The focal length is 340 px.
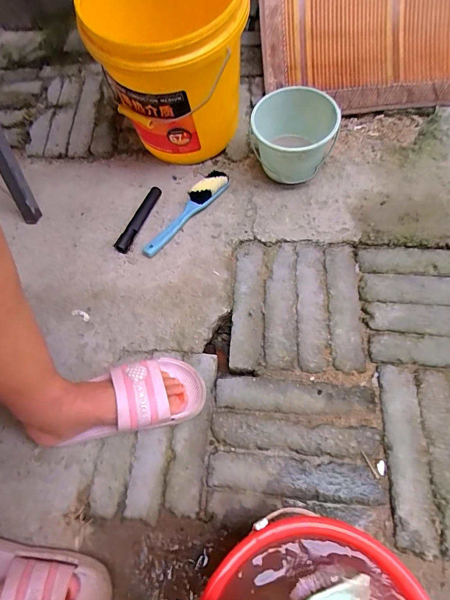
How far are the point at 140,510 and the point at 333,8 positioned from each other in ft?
3.192

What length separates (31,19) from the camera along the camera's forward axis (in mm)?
986

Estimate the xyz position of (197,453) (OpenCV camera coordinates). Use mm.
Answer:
(-39, 218, 480)

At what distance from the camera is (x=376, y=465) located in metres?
0.462

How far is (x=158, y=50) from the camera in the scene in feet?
1.638

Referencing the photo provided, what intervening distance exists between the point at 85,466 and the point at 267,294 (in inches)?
15.00

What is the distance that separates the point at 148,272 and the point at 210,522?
39.9 centimetres

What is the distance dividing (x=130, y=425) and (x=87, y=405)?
6.1 centimetres

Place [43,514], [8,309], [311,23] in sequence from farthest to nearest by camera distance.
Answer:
1. [311,23]
2. [43,514]
3. [8,309]

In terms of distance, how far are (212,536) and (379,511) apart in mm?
219

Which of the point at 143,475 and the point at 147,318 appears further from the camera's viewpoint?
the point at 147,318

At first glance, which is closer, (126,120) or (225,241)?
(225,241)

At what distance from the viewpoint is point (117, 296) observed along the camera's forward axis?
58.8 centimetres

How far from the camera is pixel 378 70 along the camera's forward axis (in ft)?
2.769

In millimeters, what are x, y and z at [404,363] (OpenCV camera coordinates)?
(277, 98, 524)

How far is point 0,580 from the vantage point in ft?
1.296

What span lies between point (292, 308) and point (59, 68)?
89.4cm

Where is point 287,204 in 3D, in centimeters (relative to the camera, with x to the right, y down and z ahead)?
(12.2, -18.8, 66.4)

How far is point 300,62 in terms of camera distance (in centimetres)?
78.5

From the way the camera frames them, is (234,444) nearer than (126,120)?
Yes

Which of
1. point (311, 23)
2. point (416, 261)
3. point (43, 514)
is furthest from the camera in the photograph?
point (311, 23)

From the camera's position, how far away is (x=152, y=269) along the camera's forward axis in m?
0.614

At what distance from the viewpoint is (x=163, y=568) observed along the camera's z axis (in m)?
0.424
